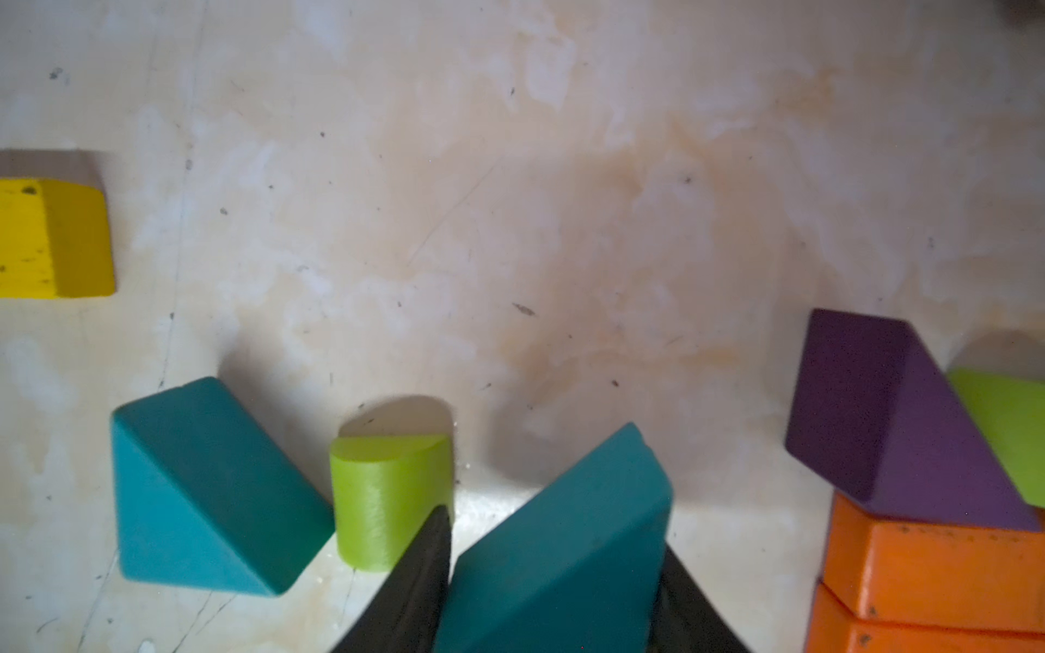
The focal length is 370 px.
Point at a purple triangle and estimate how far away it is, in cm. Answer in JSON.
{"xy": [894, 418], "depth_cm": 8.3}
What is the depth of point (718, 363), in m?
0.111
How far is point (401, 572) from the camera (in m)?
0.073
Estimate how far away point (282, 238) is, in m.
0.110
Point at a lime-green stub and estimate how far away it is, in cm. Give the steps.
Location: (389, 497)
Edges: (334, 505), (452, 499)
Size in the image = √((452 - 334)² + (505 - 499)²) = 118 px
Actual size ≈ 3.3 cm
Depth = focal length · actual size / size in the image = 370 · 3.3 / 118 = 10.3 cm
